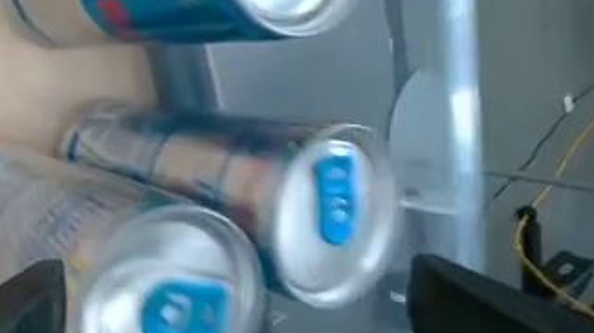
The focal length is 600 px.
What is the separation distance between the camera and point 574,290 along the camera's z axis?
2704 mm

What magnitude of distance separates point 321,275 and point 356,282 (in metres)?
0.01

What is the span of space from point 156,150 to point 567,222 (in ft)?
9.17

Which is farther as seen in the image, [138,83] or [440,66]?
[138,83]

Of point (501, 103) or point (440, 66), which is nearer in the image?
point (440, 66)

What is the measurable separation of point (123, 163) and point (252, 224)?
6.4 cm

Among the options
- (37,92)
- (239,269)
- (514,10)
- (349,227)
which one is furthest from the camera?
(514,10)

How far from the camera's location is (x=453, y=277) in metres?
0.10

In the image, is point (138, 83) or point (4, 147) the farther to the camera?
point (138, 83)

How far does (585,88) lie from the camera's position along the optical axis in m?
2.64

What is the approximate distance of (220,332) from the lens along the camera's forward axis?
14.3 cm

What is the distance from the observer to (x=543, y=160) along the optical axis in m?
2.51

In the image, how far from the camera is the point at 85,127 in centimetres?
22.6

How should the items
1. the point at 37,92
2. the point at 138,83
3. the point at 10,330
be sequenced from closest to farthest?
the point at 10,330 < the point at 37,92 < the point at 138,83

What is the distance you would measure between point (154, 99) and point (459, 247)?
14.5cm

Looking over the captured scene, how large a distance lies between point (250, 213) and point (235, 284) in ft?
0.06

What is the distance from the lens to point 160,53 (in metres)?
0.27

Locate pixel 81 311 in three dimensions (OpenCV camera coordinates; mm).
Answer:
(-45, 30, 118)

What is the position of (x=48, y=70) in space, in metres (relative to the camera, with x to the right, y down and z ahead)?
(-0.102, -0.040, 0.232)

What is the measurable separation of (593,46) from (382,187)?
2739 millimetres

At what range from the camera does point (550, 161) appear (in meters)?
2.56

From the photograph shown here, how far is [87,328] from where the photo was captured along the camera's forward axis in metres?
0.12

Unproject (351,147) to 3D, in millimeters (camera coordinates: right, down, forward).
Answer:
(13, -5, 164)
